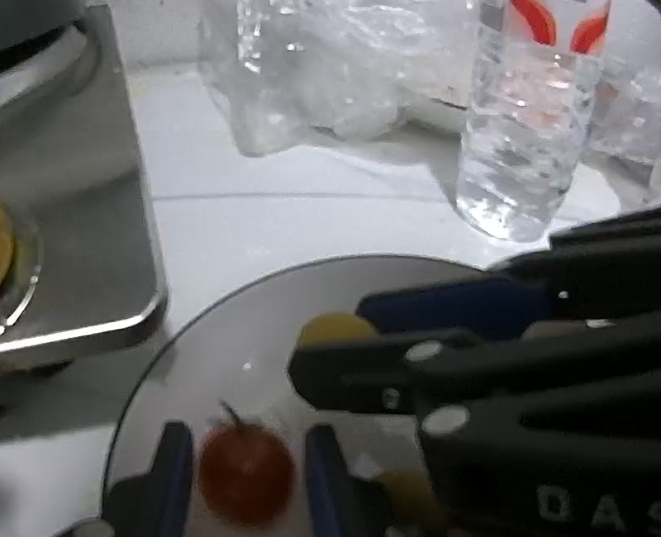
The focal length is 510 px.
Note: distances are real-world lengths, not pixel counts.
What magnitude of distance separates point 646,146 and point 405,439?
0.981 ft

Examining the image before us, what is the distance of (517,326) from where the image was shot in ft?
0.42

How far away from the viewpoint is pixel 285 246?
245 millimetres

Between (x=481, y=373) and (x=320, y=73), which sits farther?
(x=320, y=73)

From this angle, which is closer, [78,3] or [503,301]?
[503,301]

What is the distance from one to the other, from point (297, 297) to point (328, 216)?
0.10 metres

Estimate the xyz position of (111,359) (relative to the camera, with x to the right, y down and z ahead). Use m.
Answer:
(-0.084, 0.035, 0.180)

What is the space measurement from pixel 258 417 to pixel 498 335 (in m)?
0.08

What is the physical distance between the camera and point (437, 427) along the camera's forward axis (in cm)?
7.0

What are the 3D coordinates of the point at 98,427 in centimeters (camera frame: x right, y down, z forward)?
(-8.0, 5.5, 15.6)

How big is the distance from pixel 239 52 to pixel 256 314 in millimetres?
177

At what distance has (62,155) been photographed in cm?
14.6

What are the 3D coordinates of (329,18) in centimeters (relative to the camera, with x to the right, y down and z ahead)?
(0.4, -14.0, 26.0)

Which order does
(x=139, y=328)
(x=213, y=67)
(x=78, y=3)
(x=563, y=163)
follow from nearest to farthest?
(x=139, y=328)
(x=563, y=163)
(x=78, y=3)
(x=213, y=67)

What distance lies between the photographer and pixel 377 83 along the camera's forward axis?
29.9 centimetres

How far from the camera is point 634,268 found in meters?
0.11

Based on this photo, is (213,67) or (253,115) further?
(213,67)

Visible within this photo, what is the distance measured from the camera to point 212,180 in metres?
0.29

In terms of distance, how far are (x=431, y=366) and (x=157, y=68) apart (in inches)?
18.86

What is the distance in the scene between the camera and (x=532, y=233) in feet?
0.90

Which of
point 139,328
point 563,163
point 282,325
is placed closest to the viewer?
point 139,328

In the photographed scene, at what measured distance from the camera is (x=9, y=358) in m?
0.10

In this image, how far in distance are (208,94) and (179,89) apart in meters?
0.03
